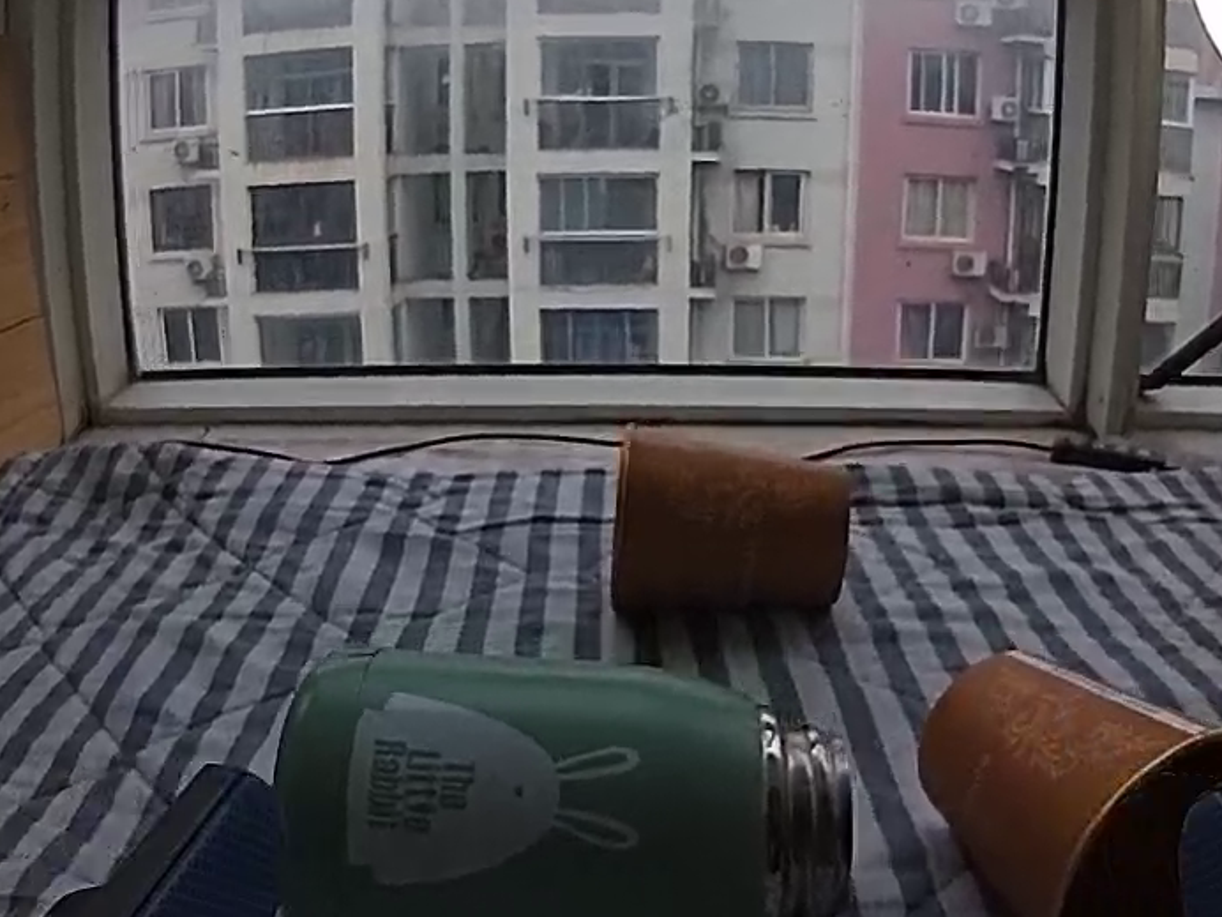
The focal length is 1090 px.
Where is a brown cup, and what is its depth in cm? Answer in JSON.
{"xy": [714, 529], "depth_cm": 38.5}
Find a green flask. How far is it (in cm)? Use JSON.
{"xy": [479, 815], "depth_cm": 20.5}
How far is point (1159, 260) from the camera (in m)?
0.69
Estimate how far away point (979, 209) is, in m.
0.70
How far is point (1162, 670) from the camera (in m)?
0.37
